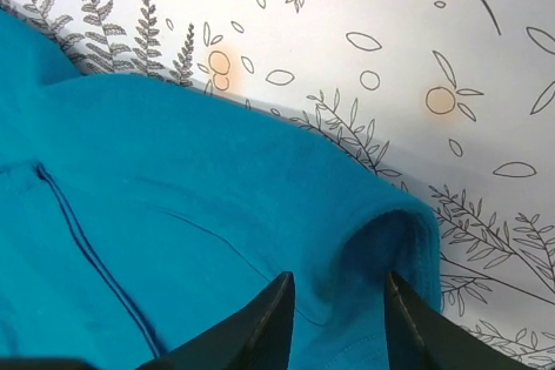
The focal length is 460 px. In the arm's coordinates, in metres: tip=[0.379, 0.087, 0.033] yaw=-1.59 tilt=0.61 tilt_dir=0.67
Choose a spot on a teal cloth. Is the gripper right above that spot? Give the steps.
Teal cloth: at (136, 204)
Where the gripper would land: (348, 270)
Offset right in the picture ≈ -0.095 m
Offset up in the picture ≈ 0.008 m
Picture right, in the arm's axes = (cos(yaw), sin(yaw)) = (cos(-1.59), sin(-1.59)) = (-0.019, -1.000)
Picture up, in the arm's axes = (-sin(yaw), cos(yaw)) = (1.000, -0.019)
Move = offset right × picture right + offset up × picture up = -0.095 × (-0.019, -1.000) + 0.008 × (1.000, -0.019) = (0.010, 0.095) m
New position = tip + move = (0.379, 0.087) + (0.010, 0.095) = (0.389, 0.182) m
Length of the move = √(0.010² + 0.095²) = 0.096 m
Lined up (within 0.02 m)? 0.096 ≥ 0.02, so no
